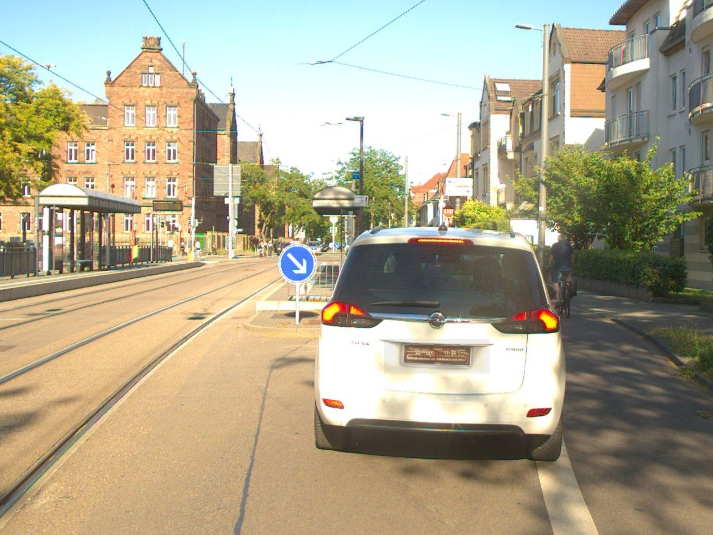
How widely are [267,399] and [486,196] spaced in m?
61.1

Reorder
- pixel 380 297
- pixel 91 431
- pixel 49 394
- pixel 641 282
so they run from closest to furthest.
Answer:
pixel 380 297
pixel 91 431
pixel 49 394
pixel 641 282

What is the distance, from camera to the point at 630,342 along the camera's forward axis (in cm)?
1441

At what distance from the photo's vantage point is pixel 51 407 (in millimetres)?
8379

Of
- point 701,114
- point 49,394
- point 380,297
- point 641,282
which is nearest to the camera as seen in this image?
point 380,297

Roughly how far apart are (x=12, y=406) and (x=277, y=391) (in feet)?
8.26

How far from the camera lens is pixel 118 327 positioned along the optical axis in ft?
53.3

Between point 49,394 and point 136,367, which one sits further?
point 136,367

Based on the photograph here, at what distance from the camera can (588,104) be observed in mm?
49140

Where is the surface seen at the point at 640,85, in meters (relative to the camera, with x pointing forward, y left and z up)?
(35.60, -11.77, 7.16)

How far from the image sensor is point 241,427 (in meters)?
7.43

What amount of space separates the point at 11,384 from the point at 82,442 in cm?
305

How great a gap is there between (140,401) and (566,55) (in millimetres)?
44498

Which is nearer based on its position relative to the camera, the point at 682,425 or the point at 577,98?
the point at 682,425

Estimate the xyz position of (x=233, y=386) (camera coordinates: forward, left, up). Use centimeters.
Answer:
(943, 130, -120)

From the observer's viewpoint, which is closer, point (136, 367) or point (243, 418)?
point (243, 418)

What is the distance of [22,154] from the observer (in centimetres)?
6011

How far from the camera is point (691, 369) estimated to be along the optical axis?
35.8 ft

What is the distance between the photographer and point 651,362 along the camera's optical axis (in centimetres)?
1198

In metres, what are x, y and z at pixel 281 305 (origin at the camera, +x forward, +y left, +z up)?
(17.80, 1.51, -0.72)

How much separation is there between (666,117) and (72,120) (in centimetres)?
3945

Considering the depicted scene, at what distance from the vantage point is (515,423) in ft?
18.6

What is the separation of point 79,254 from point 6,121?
2209 centimetres
